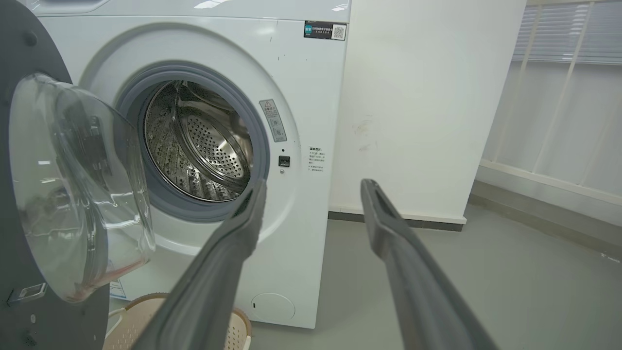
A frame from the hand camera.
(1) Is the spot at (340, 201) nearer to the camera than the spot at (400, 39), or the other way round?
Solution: The spot at (400, 39)
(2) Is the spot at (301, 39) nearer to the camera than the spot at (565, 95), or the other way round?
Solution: The spot at (301, 39)
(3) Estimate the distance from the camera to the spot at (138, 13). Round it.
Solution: About 40cm
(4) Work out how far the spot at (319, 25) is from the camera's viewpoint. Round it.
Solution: About 38cm
